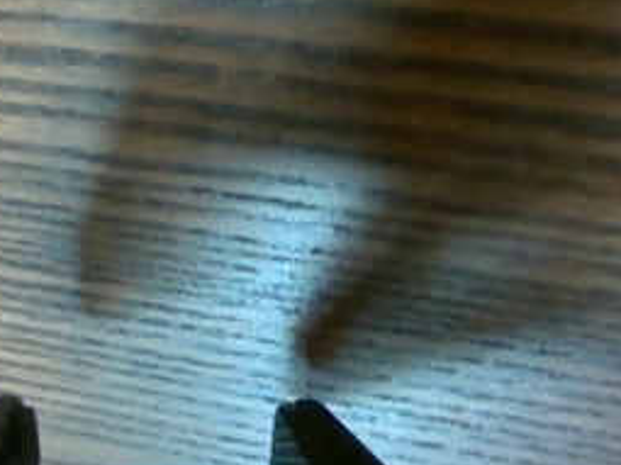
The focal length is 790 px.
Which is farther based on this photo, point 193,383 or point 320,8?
point 193,383

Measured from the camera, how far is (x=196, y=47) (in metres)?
0.08

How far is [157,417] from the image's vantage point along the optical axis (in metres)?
0.12

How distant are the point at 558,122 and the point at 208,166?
1.41 inches

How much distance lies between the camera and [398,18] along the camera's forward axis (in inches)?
3.02

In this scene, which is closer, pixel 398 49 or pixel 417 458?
pixel 398 49

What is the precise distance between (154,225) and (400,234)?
2.8 centimetres

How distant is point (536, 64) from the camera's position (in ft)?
0.26

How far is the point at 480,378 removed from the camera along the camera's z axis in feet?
0.34

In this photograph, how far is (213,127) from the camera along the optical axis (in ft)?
0.28

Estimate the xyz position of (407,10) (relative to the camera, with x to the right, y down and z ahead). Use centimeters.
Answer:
(0.9, -2.1, 7.6)

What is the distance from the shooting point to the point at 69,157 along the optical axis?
9.0cm

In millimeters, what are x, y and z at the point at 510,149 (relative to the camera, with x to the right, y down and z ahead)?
(19, -8, 84)

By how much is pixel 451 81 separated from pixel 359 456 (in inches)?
1.46

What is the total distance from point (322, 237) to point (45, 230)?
35mm

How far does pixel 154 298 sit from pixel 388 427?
35 millimetres

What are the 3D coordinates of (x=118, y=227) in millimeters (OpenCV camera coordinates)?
(-24, 0, 95)

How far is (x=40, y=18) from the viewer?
0.262 ft

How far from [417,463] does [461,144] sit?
4.9 centimetres

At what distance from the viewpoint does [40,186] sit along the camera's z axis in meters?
0.09

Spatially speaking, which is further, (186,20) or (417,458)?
(417,458)
